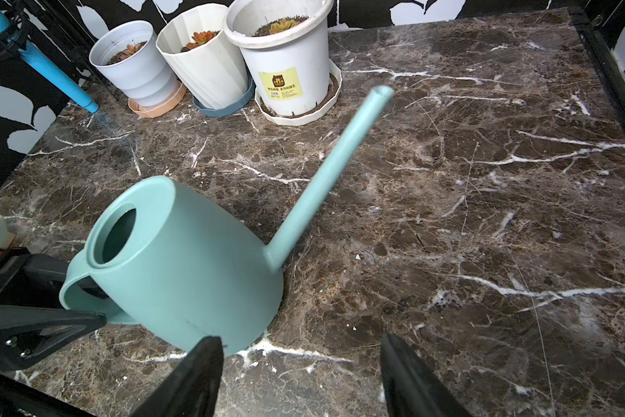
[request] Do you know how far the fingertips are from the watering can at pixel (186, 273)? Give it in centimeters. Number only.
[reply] 12.9
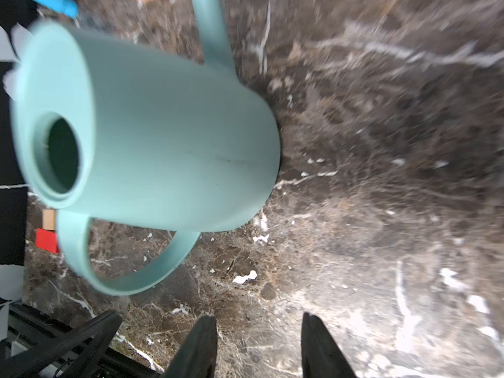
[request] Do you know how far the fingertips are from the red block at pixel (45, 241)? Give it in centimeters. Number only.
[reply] 43.4
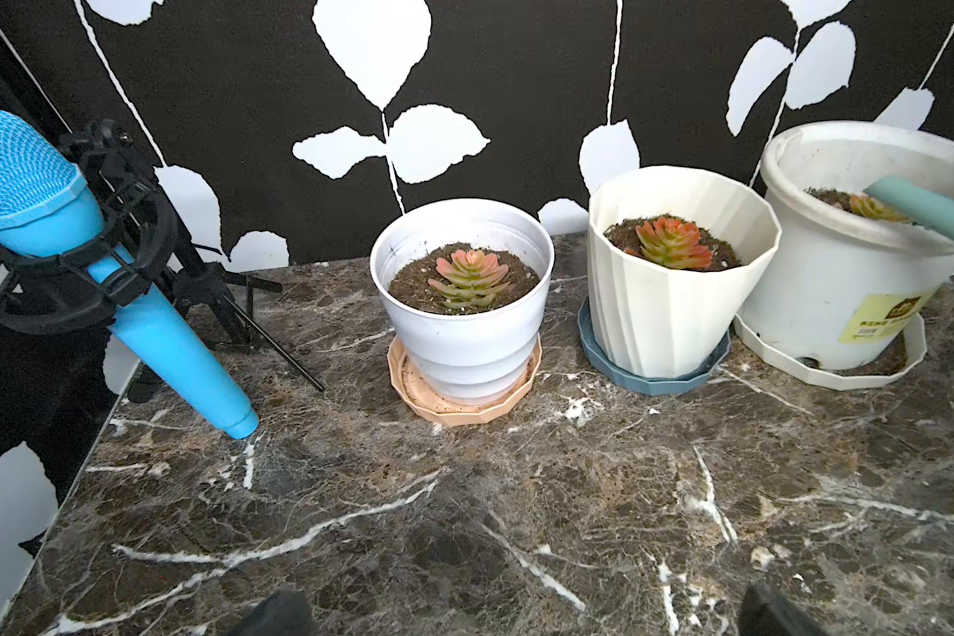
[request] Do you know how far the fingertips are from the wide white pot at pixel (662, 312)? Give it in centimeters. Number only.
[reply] 25.0
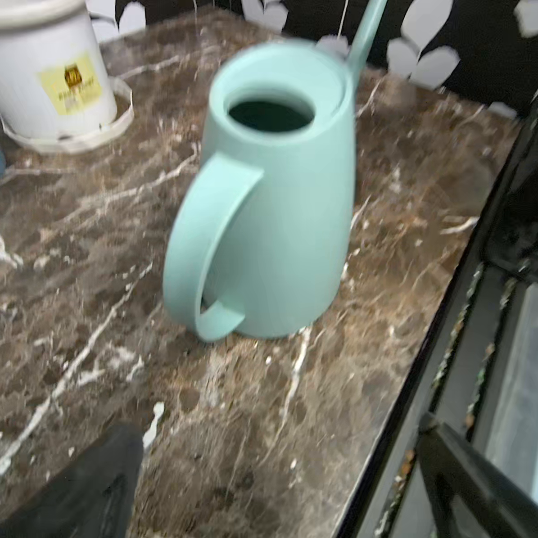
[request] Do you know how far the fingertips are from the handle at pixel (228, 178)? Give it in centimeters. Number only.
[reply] 11.2
